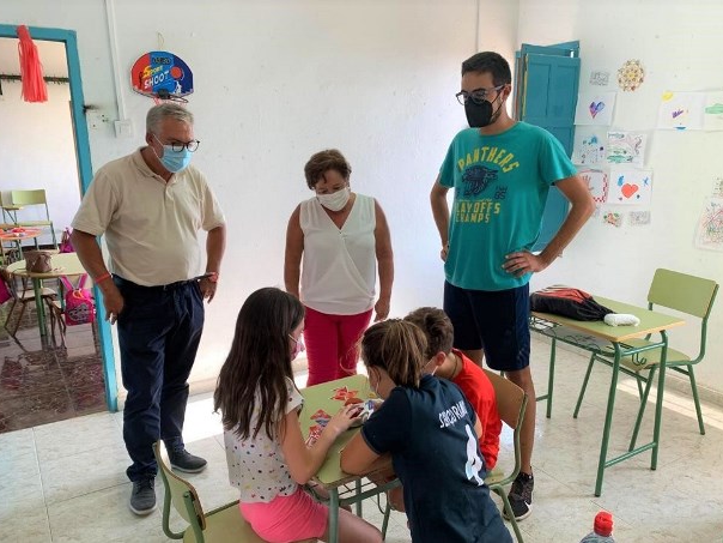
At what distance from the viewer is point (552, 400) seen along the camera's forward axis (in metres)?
3.30

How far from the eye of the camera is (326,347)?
2.41m

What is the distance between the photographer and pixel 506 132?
208 centimetres

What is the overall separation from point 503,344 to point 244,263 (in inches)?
74.2

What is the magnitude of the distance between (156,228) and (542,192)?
1.55 m

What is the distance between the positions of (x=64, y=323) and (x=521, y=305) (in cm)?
386

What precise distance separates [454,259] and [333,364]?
2.32ft

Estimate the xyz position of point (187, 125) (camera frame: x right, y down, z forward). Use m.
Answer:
(-0.69, -0.58, 2.17)

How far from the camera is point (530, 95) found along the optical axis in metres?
3.56

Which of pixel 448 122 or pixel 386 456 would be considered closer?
pixel 386 456

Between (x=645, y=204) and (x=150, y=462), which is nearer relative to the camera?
(x=150, y=462)

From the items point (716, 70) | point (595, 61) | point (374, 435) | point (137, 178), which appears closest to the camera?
point (374, 435)

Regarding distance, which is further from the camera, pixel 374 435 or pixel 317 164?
pixel 317 164

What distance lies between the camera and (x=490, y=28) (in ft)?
13.2

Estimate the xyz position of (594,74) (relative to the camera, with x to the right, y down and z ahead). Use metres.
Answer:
(1.60, -1.35, 3.72)

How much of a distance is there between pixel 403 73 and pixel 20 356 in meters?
3.53

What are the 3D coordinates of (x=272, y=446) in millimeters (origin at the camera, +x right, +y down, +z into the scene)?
(-241, 472, 1475)

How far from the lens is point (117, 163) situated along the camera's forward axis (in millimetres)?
2157

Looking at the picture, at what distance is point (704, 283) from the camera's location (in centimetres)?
271

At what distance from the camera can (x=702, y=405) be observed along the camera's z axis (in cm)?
325

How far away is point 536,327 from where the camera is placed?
263 centimetres

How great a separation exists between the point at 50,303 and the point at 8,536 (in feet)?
8.33

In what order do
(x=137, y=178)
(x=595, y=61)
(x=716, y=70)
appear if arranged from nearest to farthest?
1. (x=137, y=178)
2. (x=716, y=70)
3. (x=595, y=61)
